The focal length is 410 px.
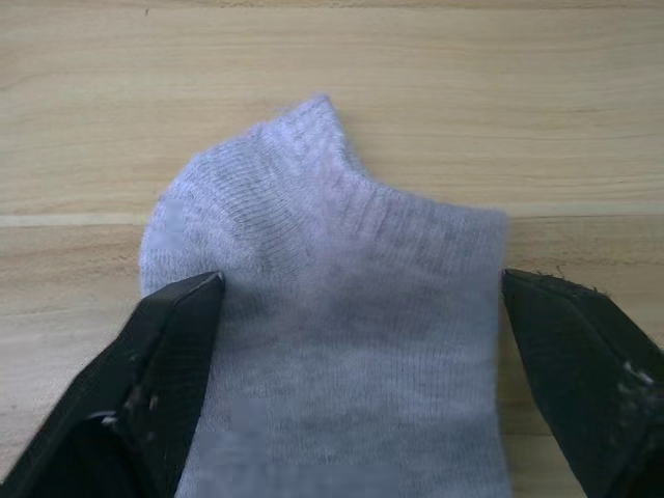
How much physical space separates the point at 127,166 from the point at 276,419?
7.9 centimetres

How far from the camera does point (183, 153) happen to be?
115 millimetres

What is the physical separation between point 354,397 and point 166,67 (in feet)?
0.35

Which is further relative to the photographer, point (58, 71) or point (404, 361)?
point (58, 71)

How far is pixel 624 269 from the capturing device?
0.11m

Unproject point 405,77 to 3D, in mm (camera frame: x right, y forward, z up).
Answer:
(22, 119, 52)

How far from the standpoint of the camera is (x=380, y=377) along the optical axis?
0.299ft

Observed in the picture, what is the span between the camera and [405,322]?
9.3 centimetres

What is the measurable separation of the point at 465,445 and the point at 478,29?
0.12 metres

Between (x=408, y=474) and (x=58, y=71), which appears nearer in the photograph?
(x=408, y=474)

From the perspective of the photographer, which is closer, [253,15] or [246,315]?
[246,315]

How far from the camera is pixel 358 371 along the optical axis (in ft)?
0.30

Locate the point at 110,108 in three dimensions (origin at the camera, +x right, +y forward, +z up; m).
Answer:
(-0.064, 0.120, 0.043)

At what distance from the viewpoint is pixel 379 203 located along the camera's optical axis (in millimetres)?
96

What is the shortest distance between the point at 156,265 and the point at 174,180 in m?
0.03

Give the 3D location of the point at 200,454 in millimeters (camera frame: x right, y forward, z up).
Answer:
(-28, 91, -44)

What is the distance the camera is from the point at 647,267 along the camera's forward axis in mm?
109

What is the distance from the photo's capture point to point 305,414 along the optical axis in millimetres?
90

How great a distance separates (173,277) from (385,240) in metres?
0.05

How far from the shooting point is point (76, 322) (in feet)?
0.35

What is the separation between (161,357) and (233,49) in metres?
0.10
